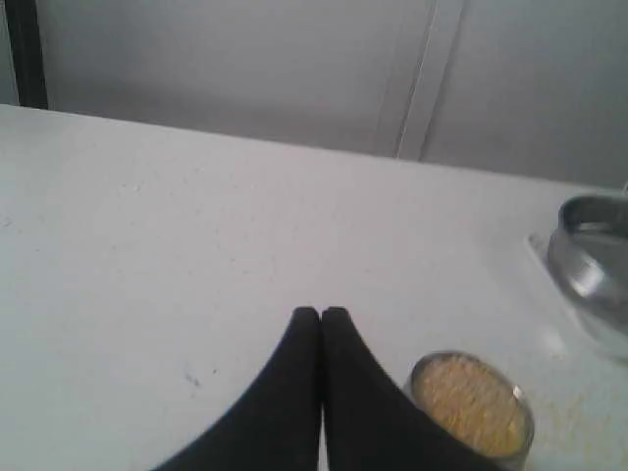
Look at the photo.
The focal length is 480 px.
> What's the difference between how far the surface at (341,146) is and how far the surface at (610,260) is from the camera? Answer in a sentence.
The distance from the camera to the surface at (341,146) minus the distance to the surface at (610,260) comes out to 57.6 cm.
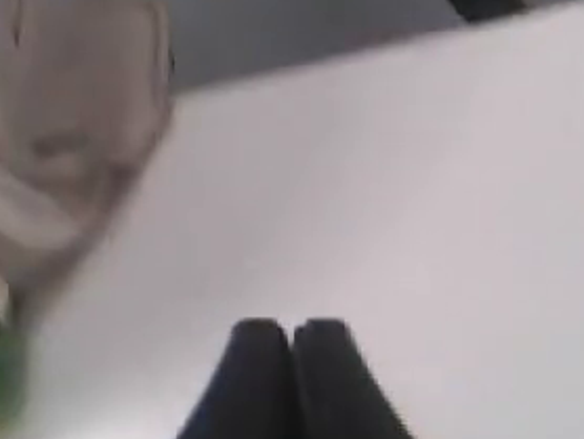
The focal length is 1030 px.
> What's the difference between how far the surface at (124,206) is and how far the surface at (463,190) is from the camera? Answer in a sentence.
The distance from the camera to the surface at (124,206) minus the distance to the surface at (463,190) comes out to 19.6 cm.
